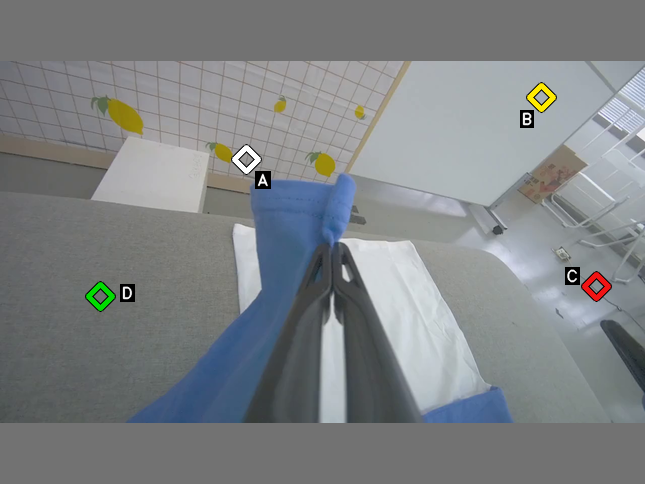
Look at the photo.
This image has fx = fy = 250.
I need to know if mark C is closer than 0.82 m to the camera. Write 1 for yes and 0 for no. 0
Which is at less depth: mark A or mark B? Mark A is in front.
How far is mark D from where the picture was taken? Approximately 0.238 m.
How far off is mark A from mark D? About 0.636 m apart.
